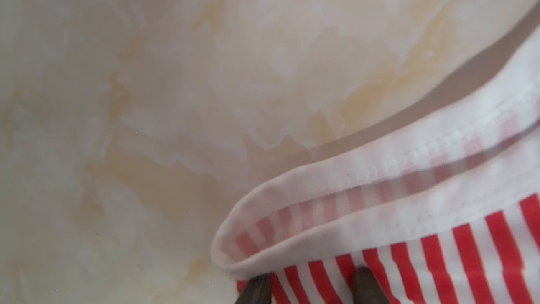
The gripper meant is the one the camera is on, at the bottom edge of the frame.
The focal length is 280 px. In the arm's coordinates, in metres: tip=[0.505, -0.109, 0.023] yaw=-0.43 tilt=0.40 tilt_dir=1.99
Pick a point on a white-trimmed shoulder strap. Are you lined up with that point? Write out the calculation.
White-trimmed shoulder strap: at (337, 236)
Where the gripper would land: (305, 291)
Error right in the image ≈ 0.012 m
Error up in the image ≈ 0.023 m
Image right, in the arm's axes = (cos(yaw), sin(yaw)) = (cos(-0.43), sin(-0.43)) = (0.909, -0.417)
Image up, in the arm's axes = (-sin(yaw), cos(yaw)) = (0.417, 0.909)
Move = error right * image right + error up * image up = 0.012 * (0.909, -0.417) + 0.023 * (0.417, 0.909) = (0.020, 0.016) m
New position = tip + move = (0.505, -0.109) + (0.020, 0.016) = (0.525, -0.093) m
Distance to move = sqrt(0.020^2 + 0.016^2) = 0.026 m
Lined up (within 0.02 m)? 0.026 >= 0.02, so no
